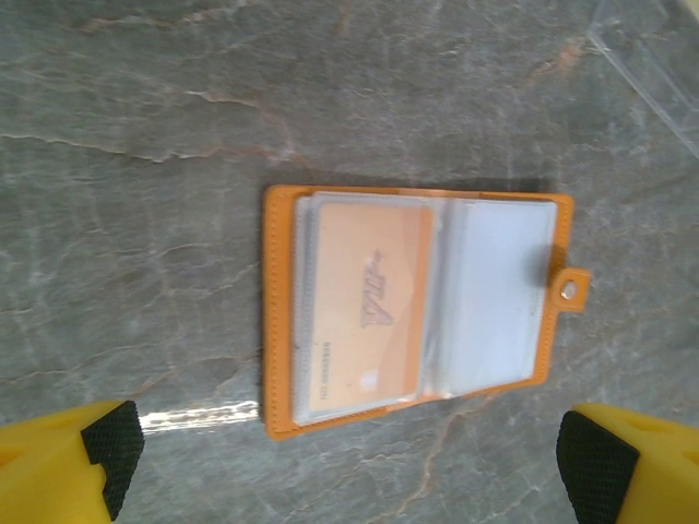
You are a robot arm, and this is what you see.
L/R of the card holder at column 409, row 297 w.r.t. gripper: right
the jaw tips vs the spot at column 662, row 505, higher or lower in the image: higher
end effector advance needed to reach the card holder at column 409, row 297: 0.095 meters
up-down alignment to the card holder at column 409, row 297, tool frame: down 0.024 meters
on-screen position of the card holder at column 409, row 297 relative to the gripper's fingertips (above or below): above
